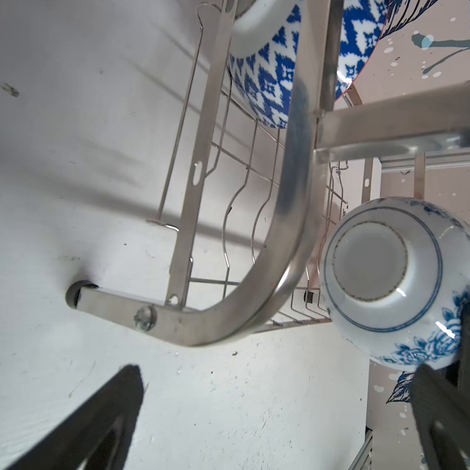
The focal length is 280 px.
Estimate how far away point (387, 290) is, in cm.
15.0
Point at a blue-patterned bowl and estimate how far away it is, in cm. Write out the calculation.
Position in the image: (408, 266)
Edges: (360, 348), (448, 212)
Size in pixels = √((448 − 360)² + (348 − 212)²) = 162 px
True size ≈ 9.4 cm
Depth = focal length × true size / size in pixels = 280 × 9.4 / 162 = 16.2 cm
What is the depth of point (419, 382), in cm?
8.9
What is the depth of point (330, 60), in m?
0.095
